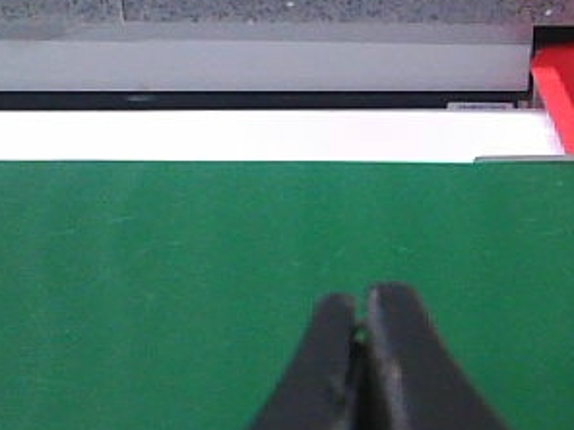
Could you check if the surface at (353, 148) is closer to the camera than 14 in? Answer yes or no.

No.

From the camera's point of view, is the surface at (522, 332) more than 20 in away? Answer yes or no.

No.

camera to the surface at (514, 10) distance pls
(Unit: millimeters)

Approx. 494 mm.

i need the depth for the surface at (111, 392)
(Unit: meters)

Approx. 0.269 m.

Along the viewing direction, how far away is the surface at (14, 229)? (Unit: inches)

Approx. 13.2 in.

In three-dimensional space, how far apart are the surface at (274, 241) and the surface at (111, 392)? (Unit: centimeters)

Approx. 7.9 cm.

